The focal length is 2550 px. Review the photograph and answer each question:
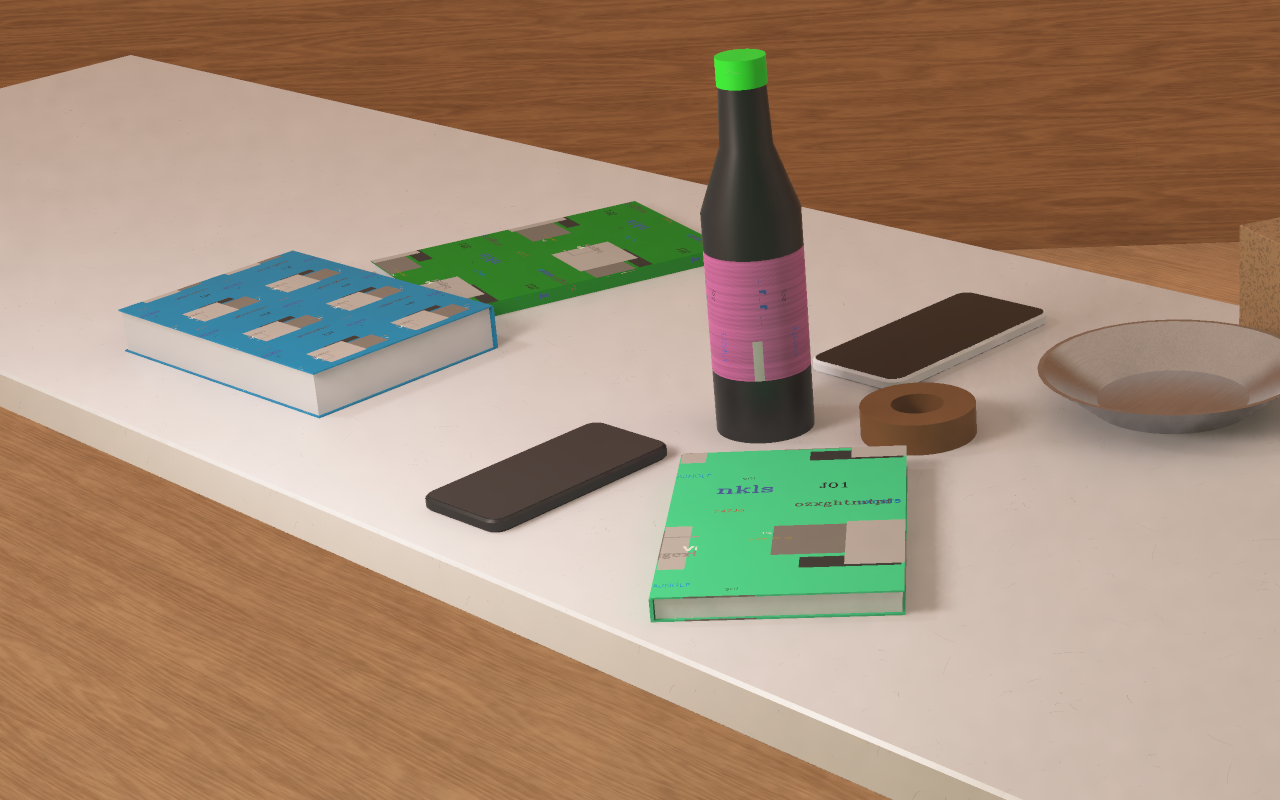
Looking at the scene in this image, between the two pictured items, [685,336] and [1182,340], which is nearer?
[1182,340]

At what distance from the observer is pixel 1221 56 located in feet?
13.761

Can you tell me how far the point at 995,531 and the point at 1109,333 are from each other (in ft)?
0.837

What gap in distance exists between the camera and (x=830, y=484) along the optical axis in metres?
1.428

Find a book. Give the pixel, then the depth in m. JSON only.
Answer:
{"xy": [553, 258], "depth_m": 1.866}

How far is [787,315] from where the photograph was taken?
150.4cm

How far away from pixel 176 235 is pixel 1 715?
1206 mm

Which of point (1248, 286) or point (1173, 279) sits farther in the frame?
point (1173, 279)

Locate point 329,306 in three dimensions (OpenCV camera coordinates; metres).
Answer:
(-0.212, -0.064, 1.740)

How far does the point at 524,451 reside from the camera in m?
1.527

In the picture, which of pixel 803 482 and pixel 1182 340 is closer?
pixel 803 482

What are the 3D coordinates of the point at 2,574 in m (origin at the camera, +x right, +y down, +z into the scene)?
(-0.862, 0.236, 3.443)

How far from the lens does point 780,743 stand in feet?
4.055

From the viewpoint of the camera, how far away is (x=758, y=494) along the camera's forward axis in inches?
56.02

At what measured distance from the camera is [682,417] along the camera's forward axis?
62.16 inches

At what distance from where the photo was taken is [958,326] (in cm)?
166.6

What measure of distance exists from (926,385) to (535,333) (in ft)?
1.053

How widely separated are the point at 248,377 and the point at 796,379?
0.385m
